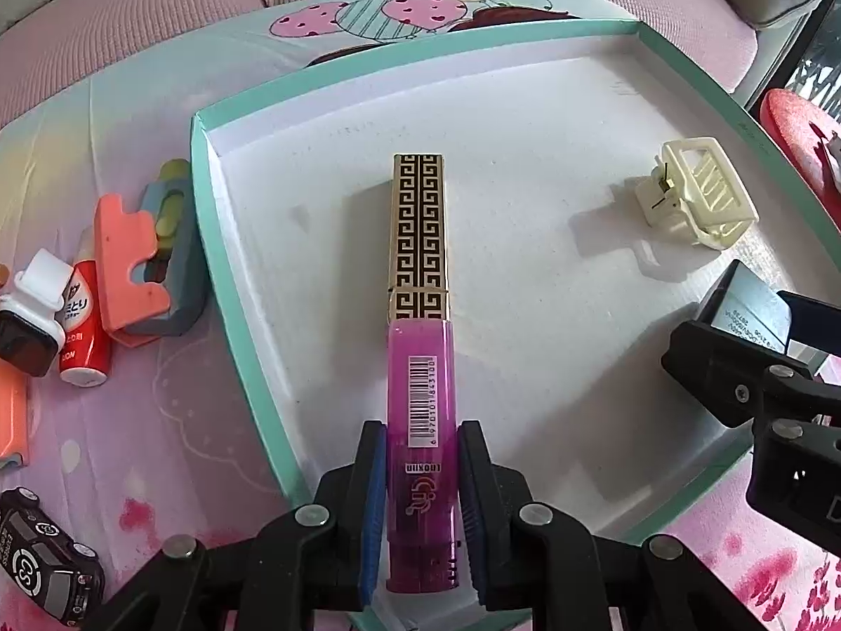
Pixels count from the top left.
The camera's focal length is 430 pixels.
The real-world width of the pink lighter is close to 19 mm.
As the crow flies, the red bottle @ (85, 359) to the pink lighter @ (420, 337) is 133 mm.
